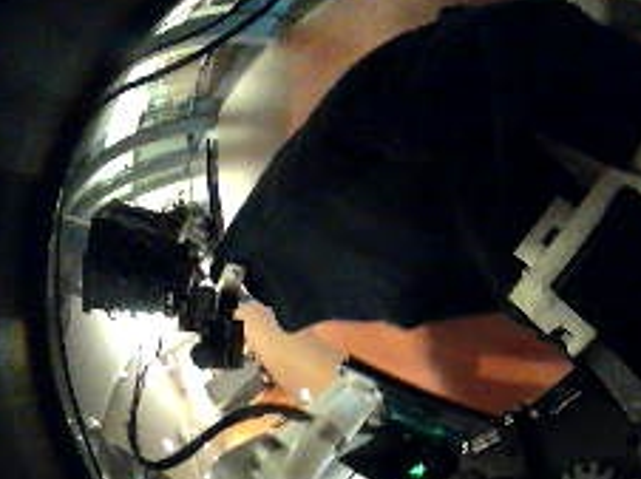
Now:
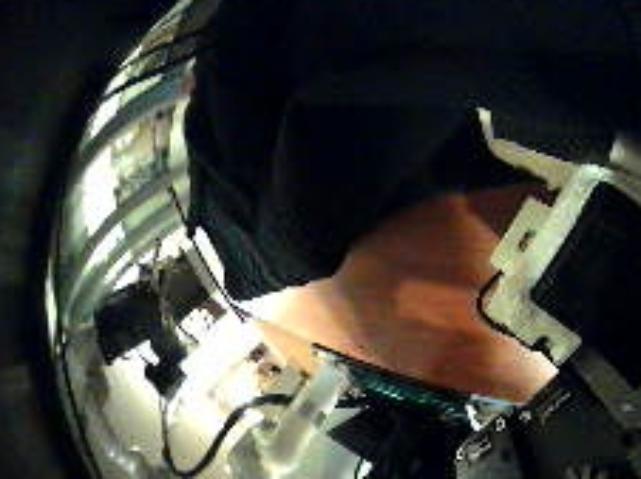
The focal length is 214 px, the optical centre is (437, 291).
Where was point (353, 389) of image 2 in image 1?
[373, 419]
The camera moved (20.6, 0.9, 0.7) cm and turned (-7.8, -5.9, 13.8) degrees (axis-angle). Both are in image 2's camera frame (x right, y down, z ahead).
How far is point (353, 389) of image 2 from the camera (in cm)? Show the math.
In image 1: (373, 419)
Lens distortion: too large to triangulate
Estimated depth ≈ 56.9 cm
